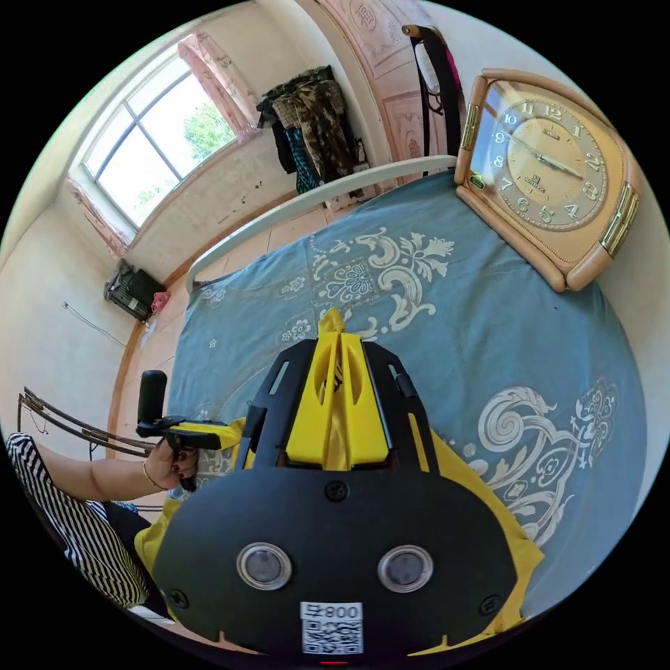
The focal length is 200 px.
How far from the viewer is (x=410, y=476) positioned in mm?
47

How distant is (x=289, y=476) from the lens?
4.7 centimetres

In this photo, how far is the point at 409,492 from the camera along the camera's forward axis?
0.043m

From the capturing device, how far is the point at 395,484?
0.045 meters

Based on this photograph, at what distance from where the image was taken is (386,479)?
0.047 m

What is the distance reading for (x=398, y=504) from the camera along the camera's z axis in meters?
0.041

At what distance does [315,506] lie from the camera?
0.041 metres
